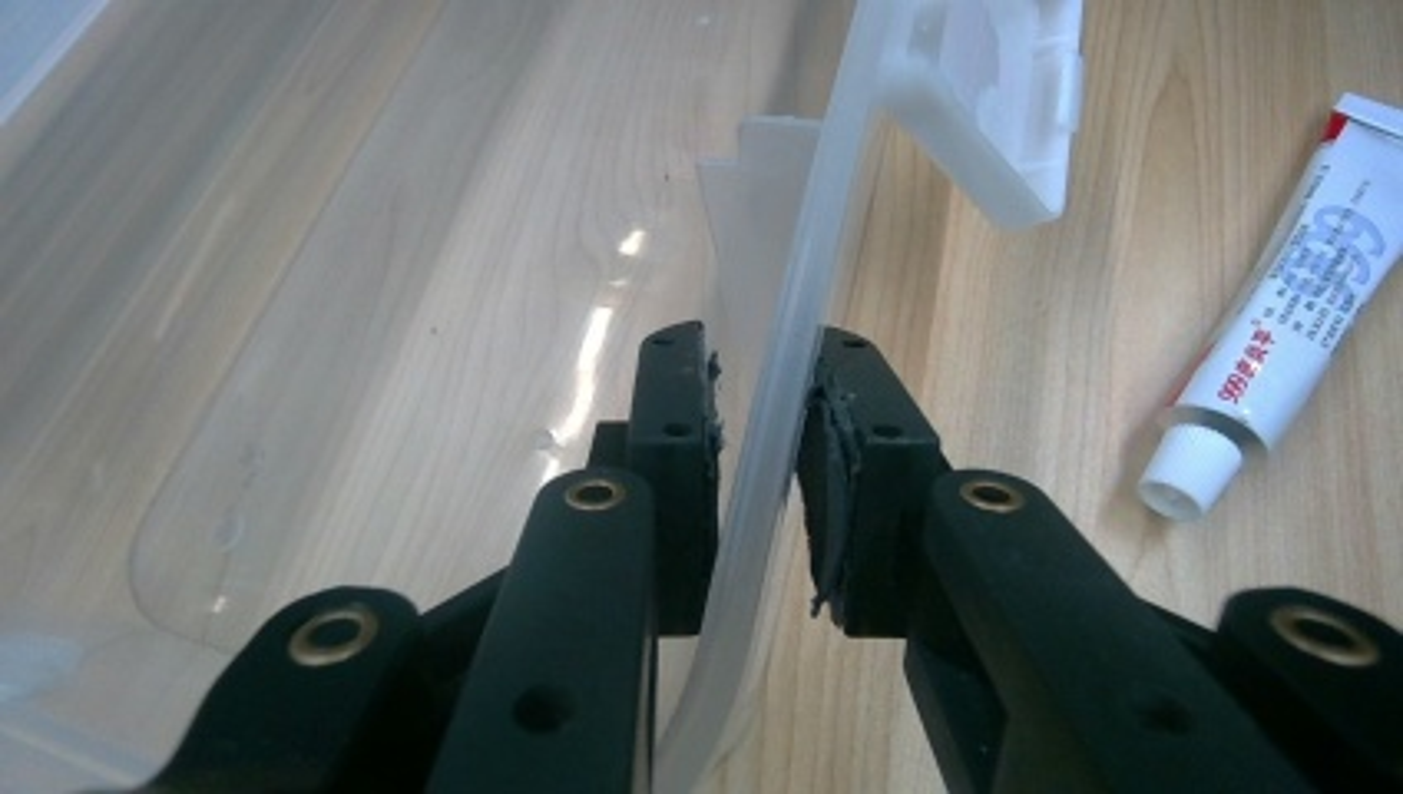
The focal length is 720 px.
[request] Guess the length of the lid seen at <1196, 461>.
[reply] 20 mm
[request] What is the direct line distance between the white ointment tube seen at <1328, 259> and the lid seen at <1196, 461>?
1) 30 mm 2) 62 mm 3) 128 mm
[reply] 2)
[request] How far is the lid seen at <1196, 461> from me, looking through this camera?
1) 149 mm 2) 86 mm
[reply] 1)
